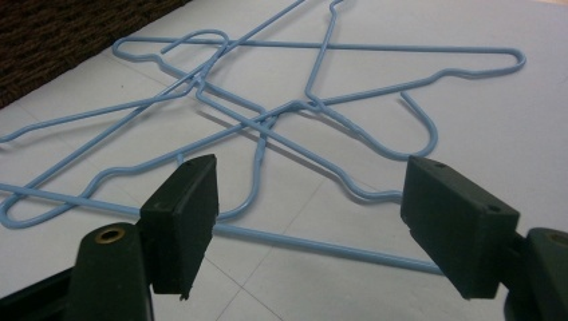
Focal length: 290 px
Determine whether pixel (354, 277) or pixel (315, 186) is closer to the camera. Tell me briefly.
Pixel (354, 277) is in front.
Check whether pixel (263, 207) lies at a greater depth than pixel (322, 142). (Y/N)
N
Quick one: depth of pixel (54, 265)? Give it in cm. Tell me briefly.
Its depth is about 16.8 centimeters.
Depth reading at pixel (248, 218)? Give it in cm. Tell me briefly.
17.6 centimeters, roughly.
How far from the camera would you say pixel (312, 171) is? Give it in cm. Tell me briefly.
Maybe 19.4 centimeters.
